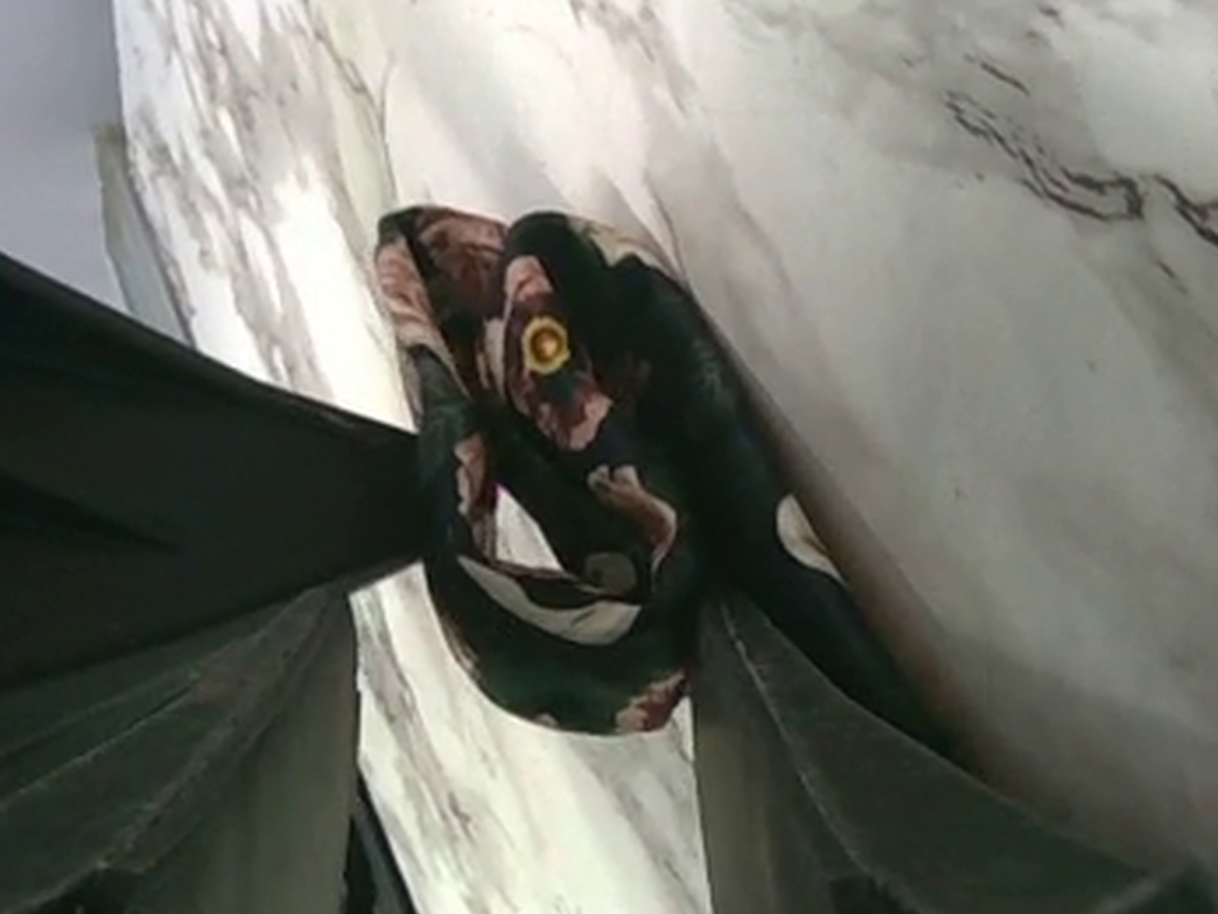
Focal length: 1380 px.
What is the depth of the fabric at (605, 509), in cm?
14.6
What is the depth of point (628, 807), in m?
0.208
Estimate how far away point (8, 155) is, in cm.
62.3
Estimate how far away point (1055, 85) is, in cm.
10.1
